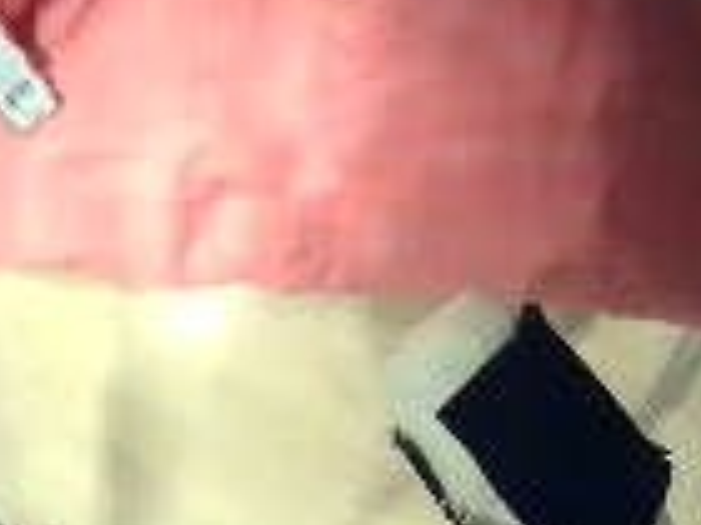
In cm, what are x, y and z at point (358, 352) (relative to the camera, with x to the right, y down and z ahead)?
(0.4, 3.8, 16.3)

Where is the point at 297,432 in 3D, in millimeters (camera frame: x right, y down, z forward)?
(-22, 81, 169)

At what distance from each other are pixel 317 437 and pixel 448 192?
12.0cm

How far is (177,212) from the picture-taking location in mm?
155

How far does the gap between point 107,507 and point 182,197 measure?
8.92 inches

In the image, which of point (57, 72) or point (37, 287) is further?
point (37, 287)

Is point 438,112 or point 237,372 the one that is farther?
point 237,372

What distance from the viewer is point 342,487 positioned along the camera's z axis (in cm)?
16.7

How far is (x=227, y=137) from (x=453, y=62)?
9.0 cm

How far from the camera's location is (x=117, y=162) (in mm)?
158

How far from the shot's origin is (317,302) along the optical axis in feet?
0.539

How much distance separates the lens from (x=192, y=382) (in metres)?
0.175

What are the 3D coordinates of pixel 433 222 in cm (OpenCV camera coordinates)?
(3.0, -1.5, 14.3)

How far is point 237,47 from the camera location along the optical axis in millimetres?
148

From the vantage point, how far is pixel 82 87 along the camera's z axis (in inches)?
6.22

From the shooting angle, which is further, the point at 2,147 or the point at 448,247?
the point at 2,147

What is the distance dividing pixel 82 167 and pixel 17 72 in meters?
0.066

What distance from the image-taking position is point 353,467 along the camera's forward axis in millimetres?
166

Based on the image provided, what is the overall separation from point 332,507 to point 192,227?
0.505ft

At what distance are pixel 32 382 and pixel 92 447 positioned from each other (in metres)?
0.070

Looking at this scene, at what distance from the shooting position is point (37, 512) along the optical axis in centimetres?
20.4
